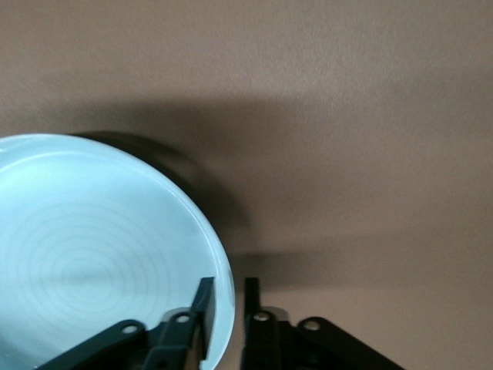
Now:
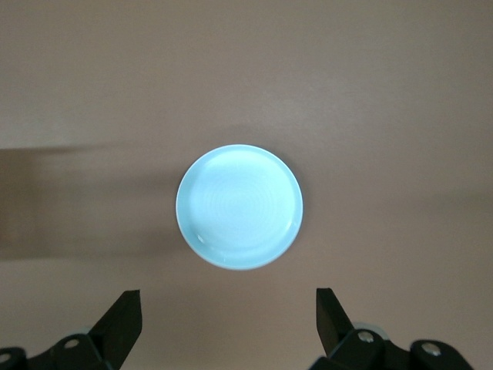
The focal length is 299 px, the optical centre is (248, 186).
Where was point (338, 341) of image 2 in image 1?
on the gripper
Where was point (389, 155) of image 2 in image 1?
[472, 170]
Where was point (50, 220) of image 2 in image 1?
out of view
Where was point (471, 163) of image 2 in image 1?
out of view
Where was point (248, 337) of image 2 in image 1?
out of view
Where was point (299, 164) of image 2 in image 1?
[231, 186]
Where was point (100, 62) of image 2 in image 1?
out of view
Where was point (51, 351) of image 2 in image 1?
on the gripper
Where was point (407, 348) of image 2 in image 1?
on the gripper
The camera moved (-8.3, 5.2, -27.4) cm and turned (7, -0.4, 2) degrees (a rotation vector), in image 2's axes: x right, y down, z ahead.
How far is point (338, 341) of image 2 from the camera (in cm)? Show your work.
Match in image 1: it moves with the camera, so can't triangulate
Depth ≈ 11.3 cm
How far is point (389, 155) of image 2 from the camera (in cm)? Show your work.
Match in image 1: (472, 170)
Lens distortion: small
With the camera's turn undone = (472, 170) rotated by (-7, 0.4, -2) degrees = (475, 199)
Shift in x = 475 - 389 = 86 px
Pixels from centre = 475 - 248 = 227 px
Depth = (focal length * move right - pixels from centre * move ahead) / shift = (299 * (-8.3) - 227 * (-27.4)) / 86 = (-2481.7 - (-6219.8)) / 86 = 3738.1 / 86 = 43.5 cm
